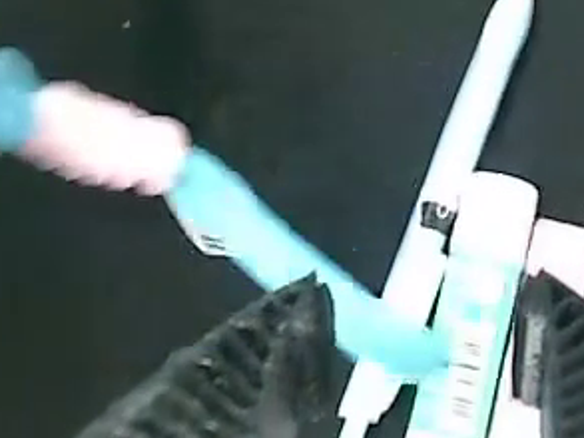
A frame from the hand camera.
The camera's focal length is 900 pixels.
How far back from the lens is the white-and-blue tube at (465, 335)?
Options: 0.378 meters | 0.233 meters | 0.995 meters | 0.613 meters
0.233 meters
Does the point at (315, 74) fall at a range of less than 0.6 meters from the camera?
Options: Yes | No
Yes
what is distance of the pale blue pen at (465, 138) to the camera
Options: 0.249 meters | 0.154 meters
0.249 meters
